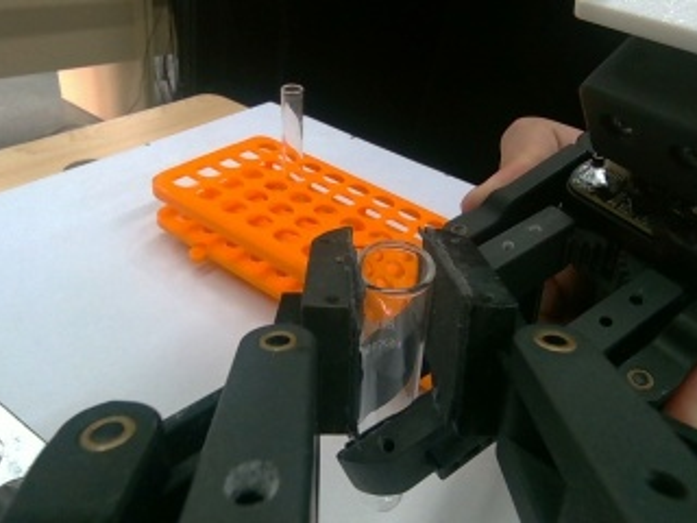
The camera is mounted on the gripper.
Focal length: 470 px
**Say the depth of the spot at pixel (x=449, y=323).
a) 20 mm
b) 42 mm
c) 10 mm
d) 84 mm**
d

**Say the depth of the spot at pixel (x=654, y=271).
a) 123 mm
b) 37 mm
c) 68 mm**
a

**Say the depth of the spot at pixel (x=462, y=118).
a) 4808 mm
b) 1087 mm
c) 2286 mm**
b

**Say the depth of the spot at pixel (x=295, y=303).
a) 52 mm
b) 17 mm
c) 30 mm
d) 92 mm**
d

**Say the depth of the spot at pixel (x=428, y=449).
a) 108 mm
b) 63 mm**
a

**Say the depth of the spot at pixel (x=68, y=371).
a) 249 mm
b) 152 mm**
a

**How far back from the lens is the spot at pixel (x=57, y=358)?
a) 253 mm
b) 403 mm**
a

